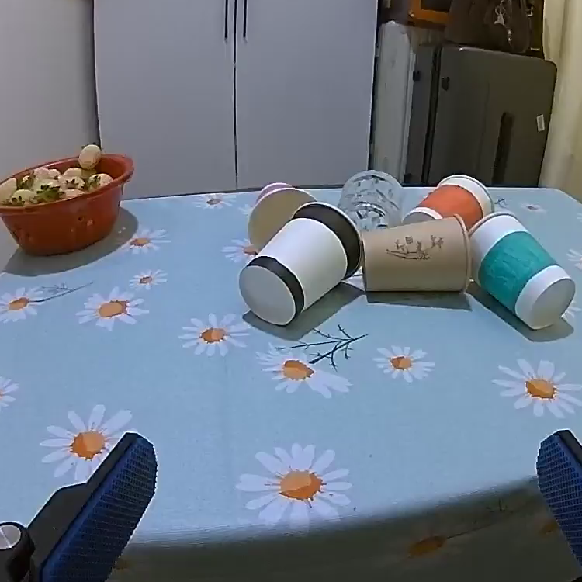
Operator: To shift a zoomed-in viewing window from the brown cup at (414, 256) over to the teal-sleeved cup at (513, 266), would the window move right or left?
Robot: Right.
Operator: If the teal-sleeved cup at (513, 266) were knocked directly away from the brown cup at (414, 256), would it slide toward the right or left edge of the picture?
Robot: Right.
